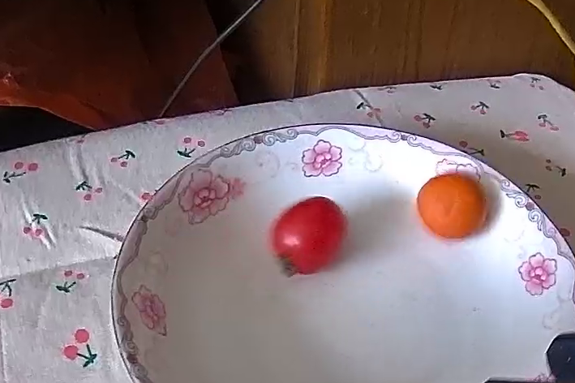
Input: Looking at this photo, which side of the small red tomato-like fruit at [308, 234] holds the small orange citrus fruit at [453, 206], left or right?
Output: Right
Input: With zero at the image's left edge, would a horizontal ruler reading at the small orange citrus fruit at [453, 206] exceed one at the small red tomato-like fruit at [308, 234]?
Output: Yes
